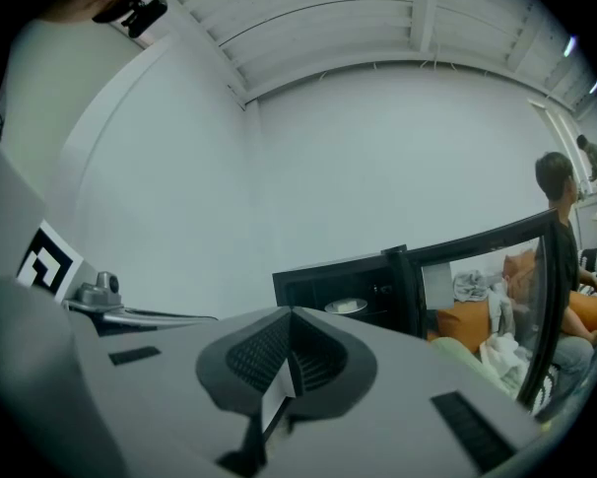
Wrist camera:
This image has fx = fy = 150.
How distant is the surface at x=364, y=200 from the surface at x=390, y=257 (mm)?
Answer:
approx. 556mm
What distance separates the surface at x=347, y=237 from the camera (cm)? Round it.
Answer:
approx. 81cm
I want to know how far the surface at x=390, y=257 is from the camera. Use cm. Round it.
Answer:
approx. 33cm
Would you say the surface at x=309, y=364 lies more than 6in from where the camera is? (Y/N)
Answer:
N
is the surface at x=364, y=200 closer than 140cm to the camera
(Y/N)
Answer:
Y
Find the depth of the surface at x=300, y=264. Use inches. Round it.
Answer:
approx. 34in
